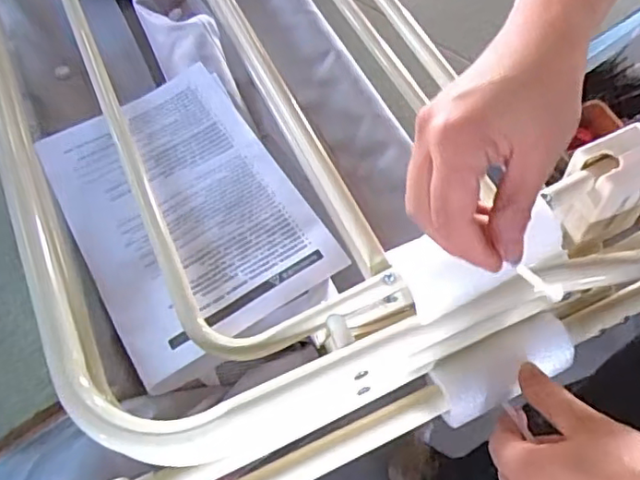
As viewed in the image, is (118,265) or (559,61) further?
(118,265)

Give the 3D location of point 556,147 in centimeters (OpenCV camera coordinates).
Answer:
(11.0, -4.3, 28.0)

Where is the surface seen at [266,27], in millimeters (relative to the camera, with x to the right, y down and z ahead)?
(-50, -199, 562)

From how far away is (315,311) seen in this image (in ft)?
1.133

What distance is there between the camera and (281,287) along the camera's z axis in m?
0.384

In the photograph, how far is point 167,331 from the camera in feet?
1.225

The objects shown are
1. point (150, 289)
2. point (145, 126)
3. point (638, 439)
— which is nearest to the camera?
point (638, 439)

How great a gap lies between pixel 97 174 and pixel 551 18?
312 mm

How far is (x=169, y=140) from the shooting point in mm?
445

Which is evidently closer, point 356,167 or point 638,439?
point 638,439

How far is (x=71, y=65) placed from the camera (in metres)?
0.519

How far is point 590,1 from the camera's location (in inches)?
10.66

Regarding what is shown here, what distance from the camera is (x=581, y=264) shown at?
354 mm

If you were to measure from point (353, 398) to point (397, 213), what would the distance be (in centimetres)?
15.0

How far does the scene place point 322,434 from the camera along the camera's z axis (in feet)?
1.183

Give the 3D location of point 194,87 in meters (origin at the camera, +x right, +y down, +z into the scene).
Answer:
(-0.097, -0.118, 0.462)

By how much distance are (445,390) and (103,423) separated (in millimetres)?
202

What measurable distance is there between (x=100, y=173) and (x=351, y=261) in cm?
19.3

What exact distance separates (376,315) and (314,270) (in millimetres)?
50

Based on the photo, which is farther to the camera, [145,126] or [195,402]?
[145,126]

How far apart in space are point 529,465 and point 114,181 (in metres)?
0.323

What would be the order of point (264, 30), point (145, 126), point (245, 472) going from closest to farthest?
1. point (245, 472)
2. point (145, 126)
3. point (264, 30)

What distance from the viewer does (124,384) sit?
37.4cm
